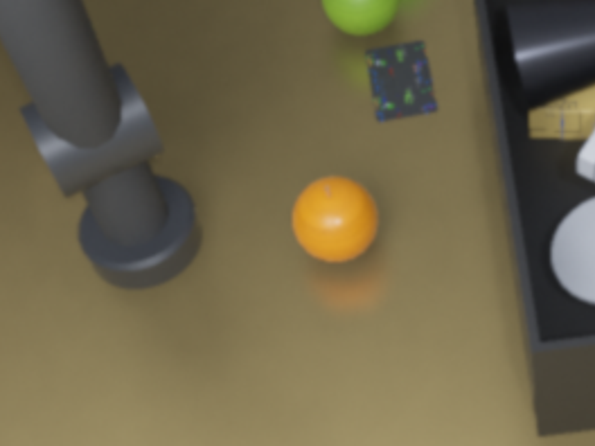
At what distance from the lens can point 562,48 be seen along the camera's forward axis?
1.008 meters

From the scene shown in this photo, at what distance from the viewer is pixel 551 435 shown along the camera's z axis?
94.0 cm

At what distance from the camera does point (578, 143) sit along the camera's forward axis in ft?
3.570

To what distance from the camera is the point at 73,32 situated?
0.844 meters

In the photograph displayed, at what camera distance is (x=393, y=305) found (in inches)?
40.58

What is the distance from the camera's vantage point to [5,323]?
1089 mm

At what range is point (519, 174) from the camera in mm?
1080

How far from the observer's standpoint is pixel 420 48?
1.185 meters
